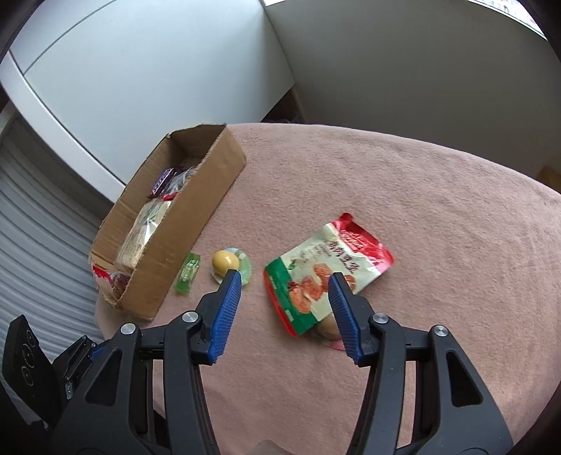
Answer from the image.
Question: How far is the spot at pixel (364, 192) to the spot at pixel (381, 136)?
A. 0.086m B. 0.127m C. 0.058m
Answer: A

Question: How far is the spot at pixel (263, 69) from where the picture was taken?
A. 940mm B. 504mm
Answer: B

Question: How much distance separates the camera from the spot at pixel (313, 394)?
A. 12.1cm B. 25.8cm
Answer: A

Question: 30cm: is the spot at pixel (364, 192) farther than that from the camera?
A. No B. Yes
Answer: A

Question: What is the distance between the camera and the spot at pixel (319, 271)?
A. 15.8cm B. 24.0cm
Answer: A

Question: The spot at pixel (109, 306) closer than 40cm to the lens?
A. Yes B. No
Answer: A

